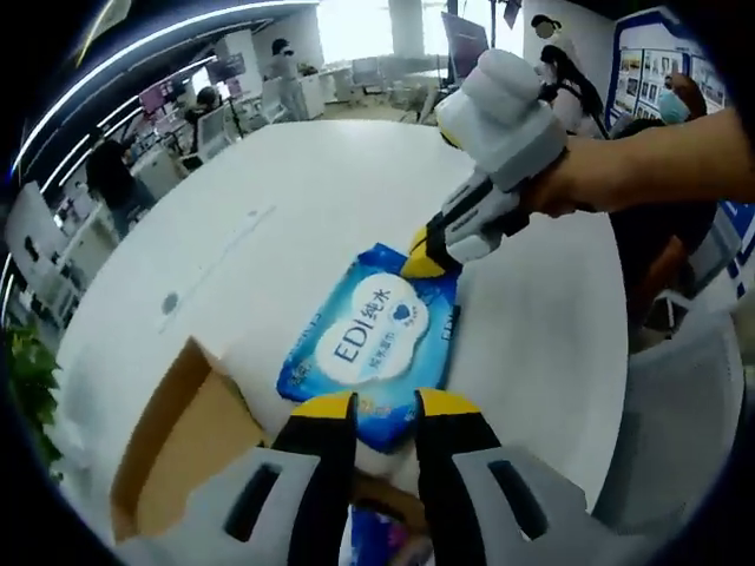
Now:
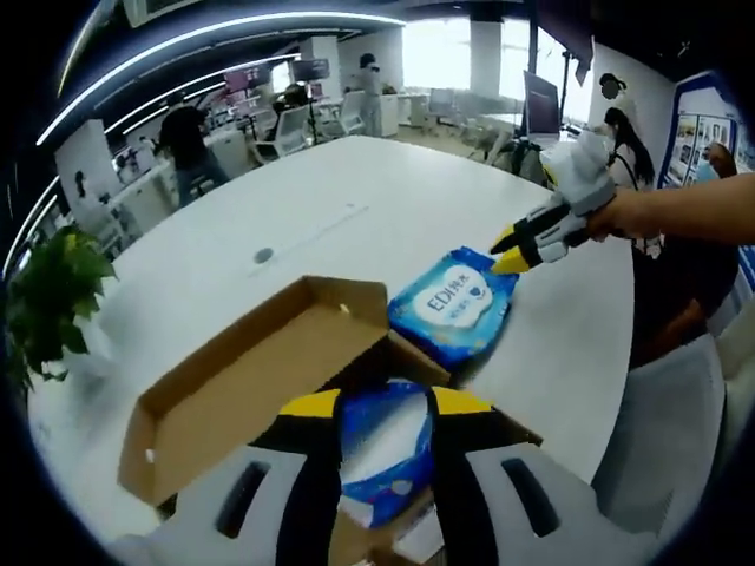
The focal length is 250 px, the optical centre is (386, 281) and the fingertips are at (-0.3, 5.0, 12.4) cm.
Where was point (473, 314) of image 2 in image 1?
[404, 352]
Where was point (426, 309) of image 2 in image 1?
[334, 362]
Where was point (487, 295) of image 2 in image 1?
[421, 313]
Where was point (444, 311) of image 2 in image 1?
[359, 360]
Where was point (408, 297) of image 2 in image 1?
[308, 347]
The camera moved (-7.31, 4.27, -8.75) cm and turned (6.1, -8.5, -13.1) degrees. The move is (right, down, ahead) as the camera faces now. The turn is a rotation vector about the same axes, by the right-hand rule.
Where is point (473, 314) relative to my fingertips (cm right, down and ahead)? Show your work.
Match in image 1: (404, 352)
Lens distortion: small
Without the rotation = (404, 352) rotated by (-6.1, 8.5, 13.1) degrees = (422, 390)
Shift in y = 390 - 314 = 76 px
Pixels from centre = 390 - 281 = 109 px
Depth = (focal length · move down - pixels from centre · move ahead) / shift = (250 · 4.27 - 109 · (-8.75)) / 76 = (1067.5 - (-953.75)) / 76 = 2021.25 / 76 = 26.6 cm
Right of the camera ≈ 9.7 cm
Down from the camera ≈ 3.7 cm
From the fingertips = (right, down, depth) - fingertips = (9.7, 3.7, 26.6) - (-0.3, 5.0, 12.4) = (10.0, -1.3, 14.2) cm
Between the fingers? no
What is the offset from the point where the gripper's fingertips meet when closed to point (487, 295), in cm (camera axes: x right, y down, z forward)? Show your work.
Match in image 1: (421, 313)
Lens distortion: small
Without the rotation = (421, 313) rotated by (-6.1, 8.5, 13.1) degrees = (449, 354)
Shift in y = 354 - 295 = 59 px
Pixels from centre = 354 - 281 = 73 px
Depth = (focal length · move down - pixels from centre · move ahead) / shift = (250 · 4.27 - 73 · (-8.75)) / 59 = (1067.5 - (-638.75)) / 59 = 1706.25 / 59 = 28.9 cm
Right of the camera ≈ 12.4 cm
Down from the camera ≈ 1.7 cm
From the fingertips = (right, down, depth) - fingertips = (12.4, 1.7, 28.9) - (-0.3, 5.0, 12.4) = (12.7, -3.3, 16.5) cm
Between the fingers? no
